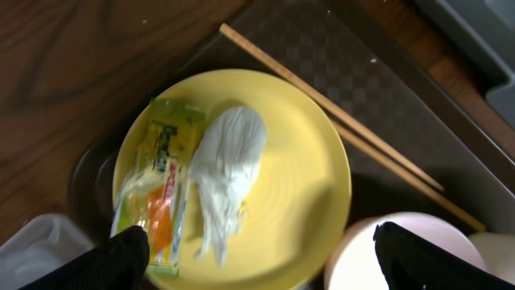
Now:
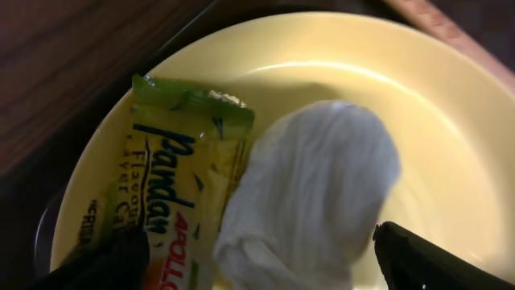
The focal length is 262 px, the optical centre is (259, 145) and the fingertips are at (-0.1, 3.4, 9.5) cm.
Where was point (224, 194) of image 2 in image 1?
[191, 150]
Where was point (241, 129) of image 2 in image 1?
[199, 122]
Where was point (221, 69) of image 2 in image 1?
[189, 94]
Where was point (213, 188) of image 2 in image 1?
[187, 149]
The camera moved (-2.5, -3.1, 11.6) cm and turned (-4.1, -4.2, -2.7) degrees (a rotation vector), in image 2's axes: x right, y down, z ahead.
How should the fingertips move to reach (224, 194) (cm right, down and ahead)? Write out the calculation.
Match in image 1: (191, 150)
Lens distortion: small
Without the rotation = (191, 150) rotated by (4.1, 4.2, 2.7) degrees = (211, 129)
Shift in y = 129 − 194 = -65 px
Pixels from centre = 129 − 145 = -16 px
Depth = (focal length × move down − pixels from centre × move ahead) / shift = (262 × (-3.1) − (-16) × 11.6) / (-65) = (-812.2 − (-185.6)) / (-65) = -626.6 / (-65) = 9.6 cm
Right of the camera = (x − centre x) × depth / focal length = (224 − 259) × 9.6 / 262 = -1.3 cm
Down from the camera = (y − centre y) × depth / focal length = (194 − 145) × 9.6 / 262 = 1.8 cm
Offset = (right, down, depth) − fingertips = (-1.3, 1.8, 9.6) − (-0.1, 3.4, 9.5) = (-1.2, -1.6, 0.1) cm
Between the fingers? maybe
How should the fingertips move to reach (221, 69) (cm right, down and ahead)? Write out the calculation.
Match in image 1: (189, 94)
Lens distortion: small
Without the rotation = (189, 94) rotated by (4.1, 4.2, 2.7) degrees = (211, 72)
Shift in x = 211 − 221 = -10 px
Pixels from centre = 211 − 259 = -48 px
Depth = (focal length × move right − pixels from centre × move ahead) / shift = (262 × (-2.5) − (-48) × 11.6) / (-10) = (-655 − (-556.8)) / (-10) = -98.2 / (-10) = 9.8 cm
Right of the camera = (x − centre x) × depth / focal length = (221 − 259) × 9.8 / 262 = -1.4 cm
Down from the camera = (y − centre y) × depth / focal length = (69 − 145) × 9.8 / 262 = -2.8 cm
Offset = (right, down, depth) − fingertips = (-1.4, -2.8, 9.8) − (-0.1, 3.4, 9.5) = (-1.3, -6.2, 0.3) cm
Between the fingers? no
